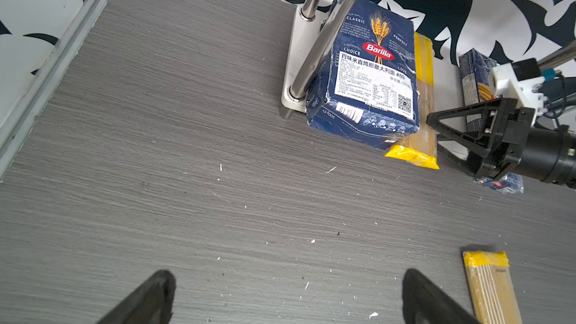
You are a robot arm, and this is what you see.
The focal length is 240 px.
[request] How far apart are the jaw tips and the wide blue Barilla pack at x=362, y=97 in cm? No need to be exact.
[reply] 26 centimeters
